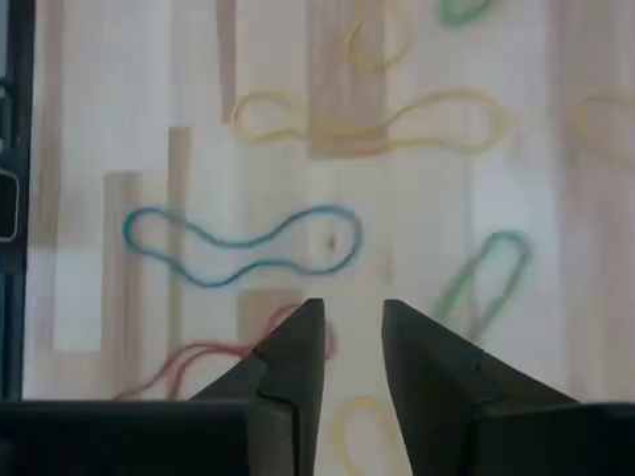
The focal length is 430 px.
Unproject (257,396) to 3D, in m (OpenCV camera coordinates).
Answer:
(-0.009, 0.022, 0.060)

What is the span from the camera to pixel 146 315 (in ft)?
0.84

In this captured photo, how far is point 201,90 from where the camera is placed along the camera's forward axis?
10.40 inches

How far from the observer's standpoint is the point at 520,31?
0.786 feet

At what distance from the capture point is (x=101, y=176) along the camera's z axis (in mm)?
269

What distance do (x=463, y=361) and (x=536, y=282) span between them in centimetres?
18.1

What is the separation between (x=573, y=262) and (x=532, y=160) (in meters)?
0.06

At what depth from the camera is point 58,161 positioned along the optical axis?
27.4cm

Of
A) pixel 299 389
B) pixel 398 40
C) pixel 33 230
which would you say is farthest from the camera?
pixel 33 230

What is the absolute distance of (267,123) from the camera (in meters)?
0.26

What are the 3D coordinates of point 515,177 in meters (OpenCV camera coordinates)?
(0.107, -0.033, 0.233)

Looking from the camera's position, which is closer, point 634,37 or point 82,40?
point 634,37

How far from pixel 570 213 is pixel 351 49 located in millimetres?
153

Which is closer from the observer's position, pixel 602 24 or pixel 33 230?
pixel 602 24

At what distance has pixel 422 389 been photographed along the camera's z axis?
0.253ft

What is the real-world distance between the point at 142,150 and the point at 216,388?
238 millimetres

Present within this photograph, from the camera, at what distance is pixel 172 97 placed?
0.875ft

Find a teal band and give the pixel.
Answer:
[244, 245]
